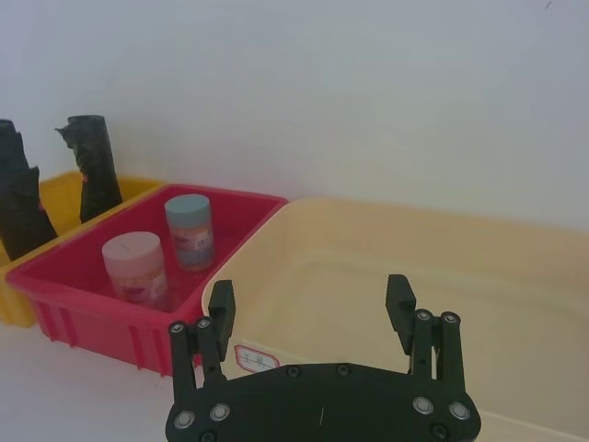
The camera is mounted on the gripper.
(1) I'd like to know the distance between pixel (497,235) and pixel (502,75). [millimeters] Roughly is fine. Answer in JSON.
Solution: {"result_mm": 156}
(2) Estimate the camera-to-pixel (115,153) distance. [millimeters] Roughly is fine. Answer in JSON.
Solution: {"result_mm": 522}
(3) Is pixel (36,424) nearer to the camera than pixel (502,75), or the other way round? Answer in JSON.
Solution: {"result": "pixel (36,424)"}
